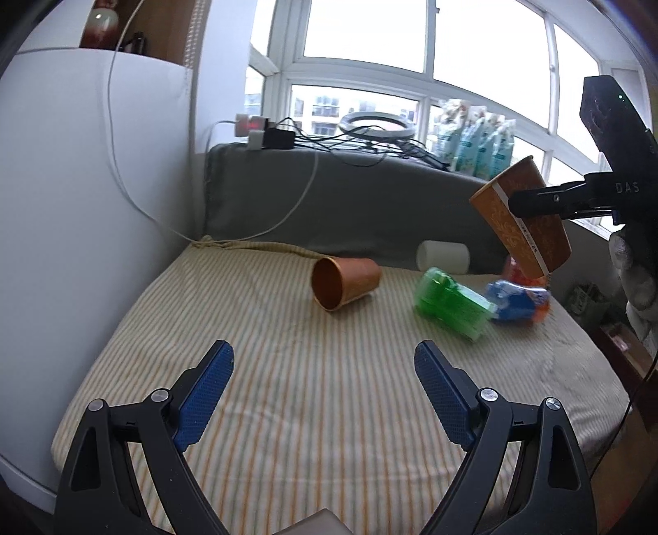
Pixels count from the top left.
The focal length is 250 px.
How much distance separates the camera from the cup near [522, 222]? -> Around 13.9 cm.
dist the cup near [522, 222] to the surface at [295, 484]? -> Around 26.1 cm.
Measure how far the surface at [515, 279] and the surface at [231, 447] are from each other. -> Around 50.1 cm.
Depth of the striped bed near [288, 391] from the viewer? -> Around 22.8 cm.
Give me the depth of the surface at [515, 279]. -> Around 37.3 cm.
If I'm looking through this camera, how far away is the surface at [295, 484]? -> Around 14.6 cm.
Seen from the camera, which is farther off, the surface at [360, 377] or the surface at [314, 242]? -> The surface at [314, 242].
